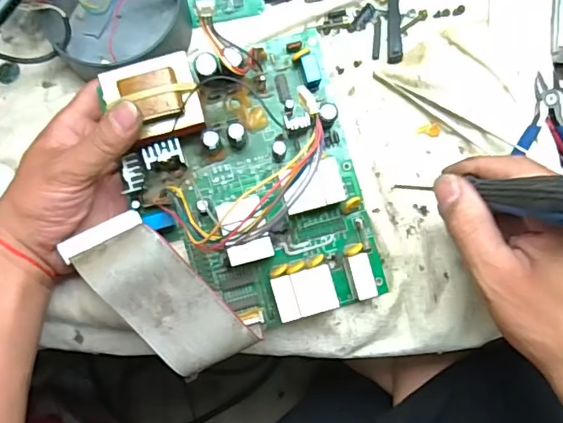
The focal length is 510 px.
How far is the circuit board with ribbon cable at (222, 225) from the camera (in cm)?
33.9
